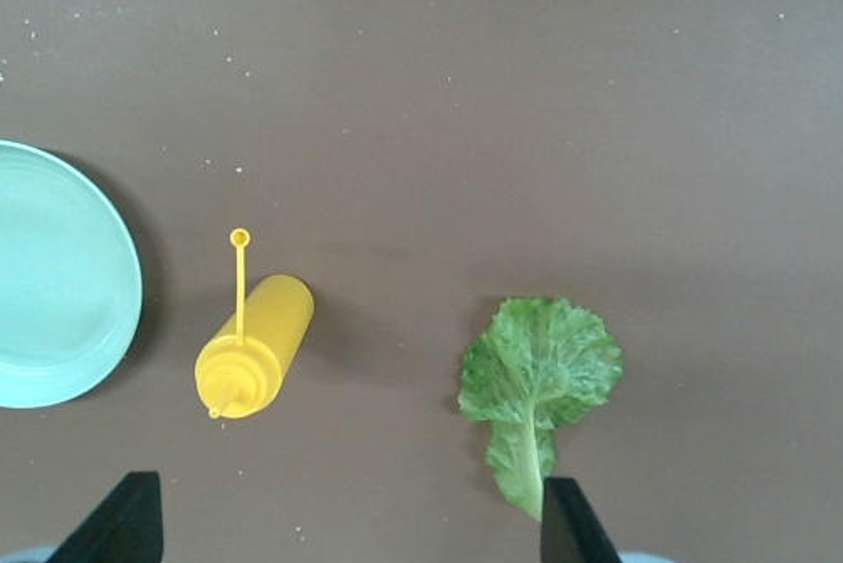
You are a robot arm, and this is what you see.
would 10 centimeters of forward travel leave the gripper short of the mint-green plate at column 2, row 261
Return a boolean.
True
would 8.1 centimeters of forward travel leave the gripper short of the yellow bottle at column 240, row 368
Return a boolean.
True
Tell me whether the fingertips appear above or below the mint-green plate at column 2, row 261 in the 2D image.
In the 2D image, the fingertips are below the mint-green plate at column 2, row 261.
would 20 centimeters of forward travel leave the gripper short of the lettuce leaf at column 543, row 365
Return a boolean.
True
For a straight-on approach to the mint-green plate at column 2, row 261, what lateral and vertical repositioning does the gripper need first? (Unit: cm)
That's 28.4 centimeters left and 1.8 centimeters up.
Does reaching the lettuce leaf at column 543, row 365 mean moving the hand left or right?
Right, judging by the image.
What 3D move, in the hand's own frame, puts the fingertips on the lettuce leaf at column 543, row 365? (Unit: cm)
The hand-frame displacement from the fingertips to the lettuce leaf at column 543, row 365 is 11.9 centimeters right, 5.9 centimeters down and 31.2 centimeters forward.
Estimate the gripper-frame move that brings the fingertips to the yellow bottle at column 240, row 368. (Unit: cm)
It's 7.2 centimeters left, 2.1 centimeters down and 17.7 centimeters forward.
